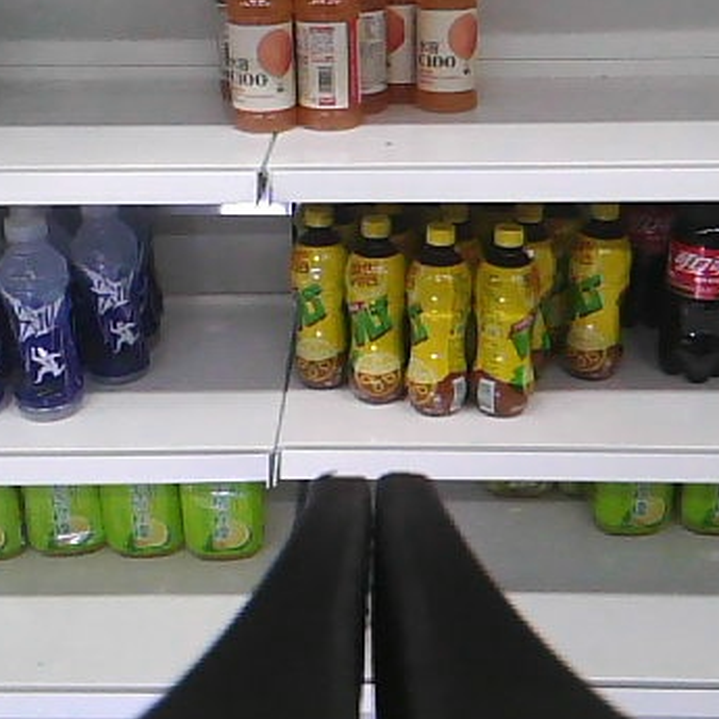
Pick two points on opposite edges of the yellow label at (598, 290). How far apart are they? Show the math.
Real size: about 12.6 cm
Endpoints: (595, 352), (601, 241)
Size in pixels = sqrt((601 - 595)^2 + (352 - 241)^2) = 111 px
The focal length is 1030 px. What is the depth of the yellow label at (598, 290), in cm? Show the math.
Distance = focal length * real size / size in pixels = 1030 * 12.6 / 111 = 116.9 cm
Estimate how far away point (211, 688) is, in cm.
7.5
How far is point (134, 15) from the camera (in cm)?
119.2
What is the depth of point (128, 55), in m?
1.207
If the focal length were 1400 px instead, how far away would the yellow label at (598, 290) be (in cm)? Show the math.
Distance = focal length * real size / size in pixels = 1400 * 12.6 / 111 = 158.9 cm
